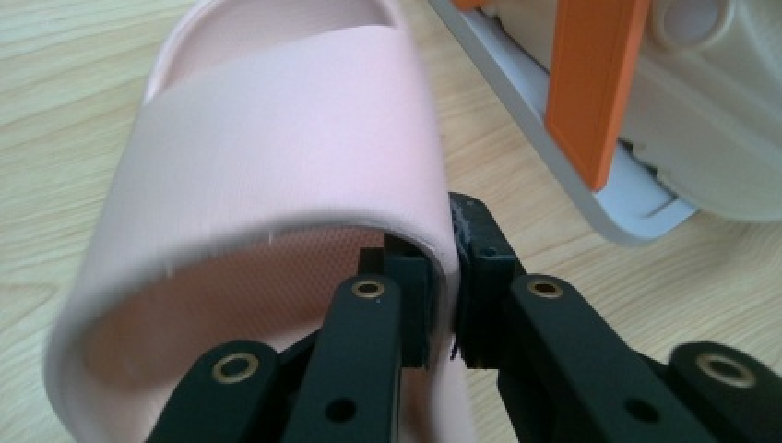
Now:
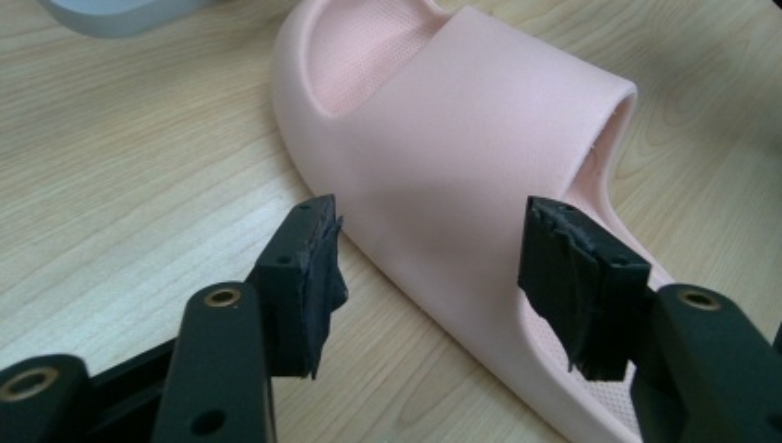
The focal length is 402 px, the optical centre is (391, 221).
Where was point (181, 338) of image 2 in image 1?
on the gripper
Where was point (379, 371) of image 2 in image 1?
out of view
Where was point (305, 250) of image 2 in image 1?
on the gripper
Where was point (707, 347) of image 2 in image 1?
on the gripper
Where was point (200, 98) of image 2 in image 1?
[705, 320]
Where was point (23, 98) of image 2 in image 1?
hidden
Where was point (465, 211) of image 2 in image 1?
out of view
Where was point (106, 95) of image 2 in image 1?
[636, 311]
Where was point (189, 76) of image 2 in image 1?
[692, 293]
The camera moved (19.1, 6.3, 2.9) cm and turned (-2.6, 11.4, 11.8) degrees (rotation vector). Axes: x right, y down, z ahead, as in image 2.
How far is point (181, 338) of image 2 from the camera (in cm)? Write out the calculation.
In image 1: it moves with the camera, so can't triangulate
Estimated depth ≈ 6.0 cm
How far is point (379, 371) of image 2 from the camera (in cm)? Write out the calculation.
In image 1: out of view, so can't triangulate
Estimated depth ≈ 15.5 cm
